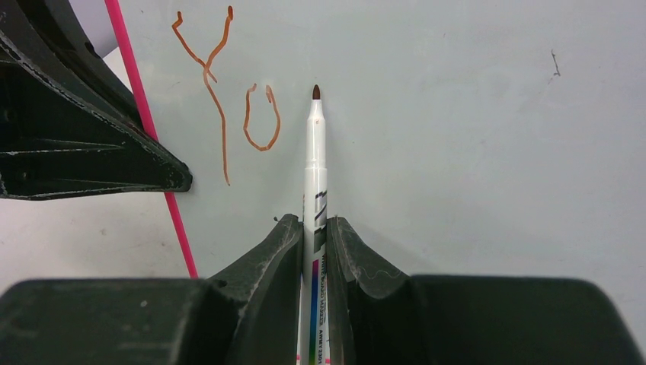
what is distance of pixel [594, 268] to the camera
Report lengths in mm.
177 mm

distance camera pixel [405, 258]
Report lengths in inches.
7.4 in

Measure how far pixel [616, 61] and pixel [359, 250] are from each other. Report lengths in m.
0.126 m

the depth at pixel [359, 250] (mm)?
98 mm

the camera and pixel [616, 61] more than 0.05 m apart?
yes

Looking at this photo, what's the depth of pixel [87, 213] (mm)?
363 mm

